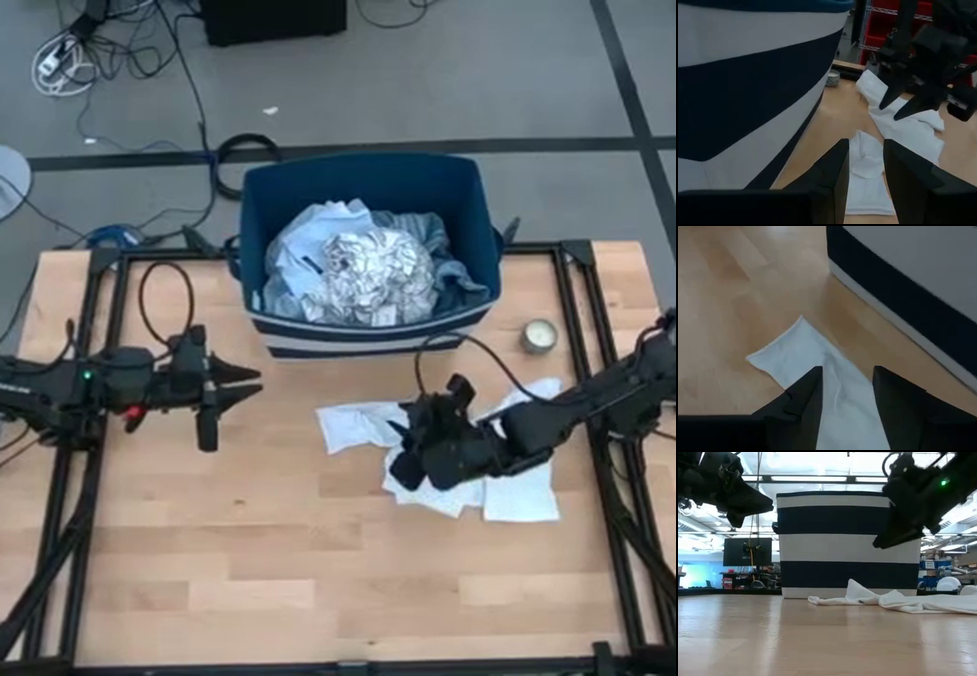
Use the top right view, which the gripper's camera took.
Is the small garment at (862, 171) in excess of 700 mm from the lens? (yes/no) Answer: no
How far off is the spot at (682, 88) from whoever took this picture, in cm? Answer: 10.0
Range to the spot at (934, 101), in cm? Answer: 30.9
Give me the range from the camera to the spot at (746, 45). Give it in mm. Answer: 118
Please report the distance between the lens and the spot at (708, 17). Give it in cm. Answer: 9.2
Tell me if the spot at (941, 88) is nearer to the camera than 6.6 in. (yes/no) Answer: no
